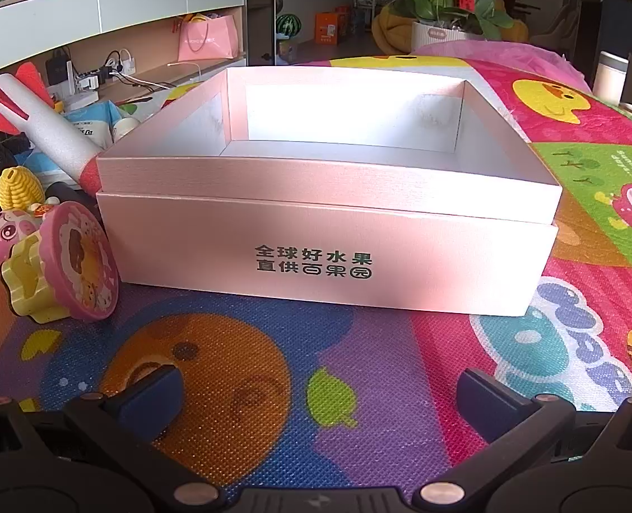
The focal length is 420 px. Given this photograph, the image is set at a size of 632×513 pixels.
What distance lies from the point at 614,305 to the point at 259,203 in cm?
21.6

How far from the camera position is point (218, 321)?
0.179 metres

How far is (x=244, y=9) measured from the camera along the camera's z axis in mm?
2090

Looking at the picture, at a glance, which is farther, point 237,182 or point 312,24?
point 312,24

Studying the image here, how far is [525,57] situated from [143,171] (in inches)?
28.60

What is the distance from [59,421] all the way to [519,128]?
0.467 m

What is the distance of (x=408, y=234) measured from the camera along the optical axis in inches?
6.38

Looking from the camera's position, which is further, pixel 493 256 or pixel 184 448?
pixel 493 256

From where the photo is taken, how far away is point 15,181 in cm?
19.5

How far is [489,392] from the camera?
102 millimetres

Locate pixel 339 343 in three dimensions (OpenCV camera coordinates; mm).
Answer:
(10, 36, 170)

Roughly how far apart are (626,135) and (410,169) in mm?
443

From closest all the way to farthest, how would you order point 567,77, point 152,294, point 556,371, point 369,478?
1. point 369,478
2. point 556,371
3. point 152,294
4. point 567,77

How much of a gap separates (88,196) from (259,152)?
13.4cm

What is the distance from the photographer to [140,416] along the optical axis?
0.092 meters

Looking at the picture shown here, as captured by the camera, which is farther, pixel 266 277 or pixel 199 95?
pixel 199 95

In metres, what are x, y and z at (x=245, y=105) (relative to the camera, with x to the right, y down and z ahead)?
(-0.057, -0.122, 0.319)

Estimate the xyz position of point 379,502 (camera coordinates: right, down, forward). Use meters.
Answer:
(0.009, 0.035, 0.052)

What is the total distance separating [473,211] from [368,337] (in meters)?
0.067

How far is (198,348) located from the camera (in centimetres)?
16.6

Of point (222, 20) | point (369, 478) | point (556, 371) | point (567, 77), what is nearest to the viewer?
point (369, 478)

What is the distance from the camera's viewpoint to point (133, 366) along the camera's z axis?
0.157m

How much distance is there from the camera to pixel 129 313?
0.593 ft
